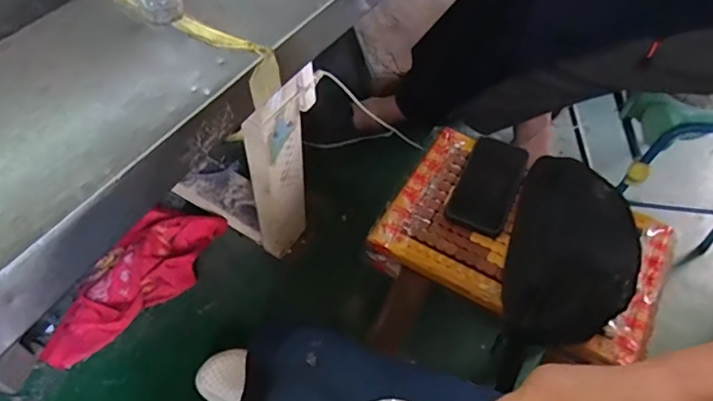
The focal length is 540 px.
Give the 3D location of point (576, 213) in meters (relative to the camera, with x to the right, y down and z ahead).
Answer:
(0.262, 0.015, 0.641)

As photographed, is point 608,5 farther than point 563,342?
Yes

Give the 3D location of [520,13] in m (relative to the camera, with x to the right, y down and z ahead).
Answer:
(0.349, -0.397, 1.144)

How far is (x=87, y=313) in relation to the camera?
1.094 meters

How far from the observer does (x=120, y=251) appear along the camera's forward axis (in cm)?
115.7

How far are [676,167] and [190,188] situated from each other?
1.325 m

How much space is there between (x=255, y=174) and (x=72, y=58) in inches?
17.22

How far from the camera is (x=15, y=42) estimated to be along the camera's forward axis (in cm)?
53.6

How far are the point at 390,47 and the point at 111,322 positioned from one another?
101.4cm

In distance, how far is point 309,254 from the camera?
125.8cm

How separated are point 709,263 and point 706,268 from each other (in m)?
0.017

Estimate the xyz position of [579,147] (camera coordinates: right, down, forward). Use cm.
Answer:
(62.0, -14.7, 149.6)

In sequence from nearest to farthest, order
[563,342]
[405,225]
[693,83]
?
1. [563,342]
2. [405,225]
3. [693,83]

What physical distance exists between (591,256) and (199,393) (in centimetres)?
74.8

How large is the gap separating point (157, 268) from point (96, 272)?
12.6 cm

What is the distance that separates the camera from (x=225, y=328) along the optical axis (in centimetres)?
114.5

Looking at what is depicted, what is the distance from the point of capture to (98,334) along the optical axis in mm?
1074

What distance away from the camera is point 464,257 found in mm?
689

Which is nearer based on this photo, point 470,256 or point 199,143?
point 199,143

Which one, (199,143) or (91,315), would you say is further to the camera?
(91,315)

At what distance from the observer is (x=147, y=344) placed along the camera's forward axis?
42.04 inches

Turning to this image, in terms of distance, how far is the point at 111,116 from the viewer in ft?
1.569

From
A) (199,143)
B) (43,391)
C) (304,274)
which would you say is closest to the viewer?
(199,143)
